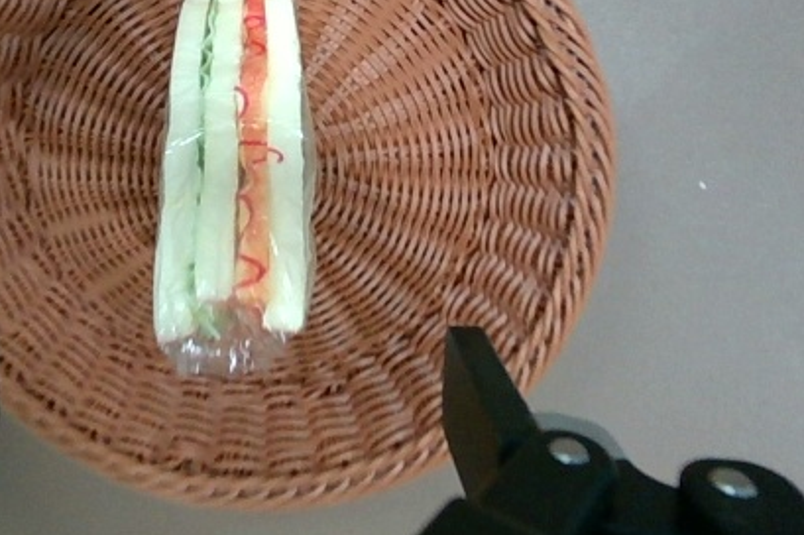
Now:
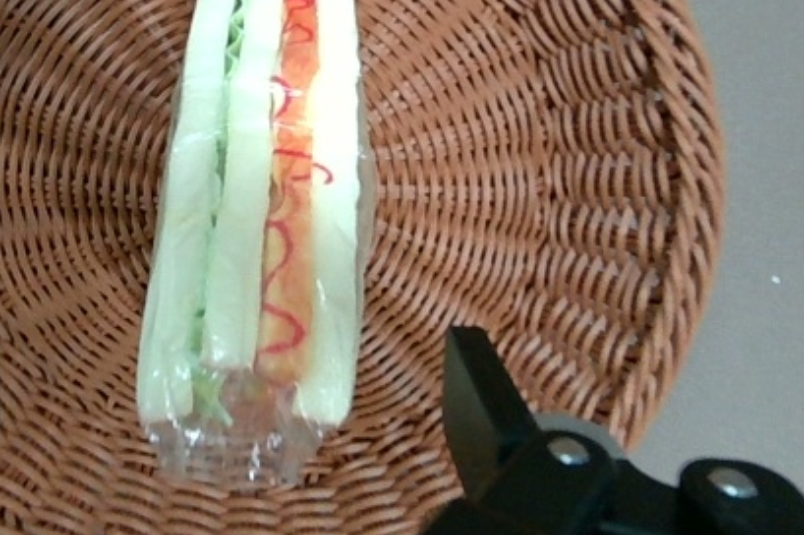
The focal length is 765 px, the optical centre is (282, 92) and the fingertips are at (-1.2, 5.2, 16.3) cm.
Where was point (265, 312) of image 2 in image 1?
[239, 260]
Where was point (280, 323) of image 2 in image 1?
[248, 266]
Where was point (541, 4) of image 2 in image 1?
out of view
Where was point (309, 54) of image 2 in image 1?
[261, 65]
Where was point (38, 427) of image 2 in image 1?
[113, 371]
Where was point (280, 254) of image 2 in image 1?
[246, 218]
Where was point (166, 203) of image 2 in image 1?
[164, 191]
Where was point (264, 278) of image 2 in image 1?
[237, 236]
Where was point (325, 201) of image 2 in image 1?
[277, 176]
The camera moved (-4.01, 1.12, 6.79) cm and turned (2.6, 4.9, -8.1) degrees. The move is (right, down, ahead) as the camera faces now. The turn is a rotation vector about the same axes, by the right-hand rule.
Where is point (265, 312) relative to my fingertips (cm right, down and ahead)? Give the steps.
Match in image 1: (239, 260)
Lens distortion: small
With the camera's turn undone = (239, 260) rotated by (-2.6, -4.9, 8.1) degrees = (146, 286)
Parallax in x = 146 - 265 = -119 px
Pixels from centre = 146 - 282 = -136 px
Depth = (focal length * move right - pixels from centre * move ahead) / parallax = (765 * (-4.01) - (-136) * 6.79) / (-119) = (-3067.65 - (-923.44)) / (-119) = -2144.21 / (-119) = 18.0 cm
Right of the camera = (x - centre x) * depth / focal length = (265 - 282) * 18.0 / 765 = -0.4 cm
Down from the camera = (y - centre y) * depth / focal length = (312 - 92) * 18.0 / 765 = 5.2 cm
From the fingertips = (right, down, depth) - fingertips = (-0.4, 5.2, 18.0) - (-1.2, 5.2, 16.3) = (0.8, 0.0, 1.7) cm
Is that point where the fingertips would close? no
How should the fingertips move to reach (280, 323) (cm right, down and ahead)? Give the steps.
Match in image 1: (248, 266)
Lens distortion: small
With the camera's turn undone = (248, 266) rotated by (-2.6, -4.9, 8.1) degrees = (154, 293)
Parallax in x = 154 - 280 = -126 px
Pixels from centre = 154 - 282 = -128 px
Depth = (focal length * move right - pixels from centre * move ahead) / parallax = (765 * (-4.01) - (-128) * 6.79) / (-126) = (-3067.65 - (-869.12)) / (-126) = -2198.53 / (-126) = 17.4 cm
Right of the camera = (x - centre x) * depth / focal length = (280 - 282) * 17.4 / 765 = 0.0 cm
Down from the camera = (y - centre y) * depth / focal length = (323 - 92) * 17.4 / 765 = 5.3 cm
From the fingertips = (right, down, depth) - fingertips = (0.0, 5.3, 17.4) - (-1.2, 5.2, 16.3) = (1.2, 0.1, 1.1) cm
Is that point where the fingertips would close? maybe
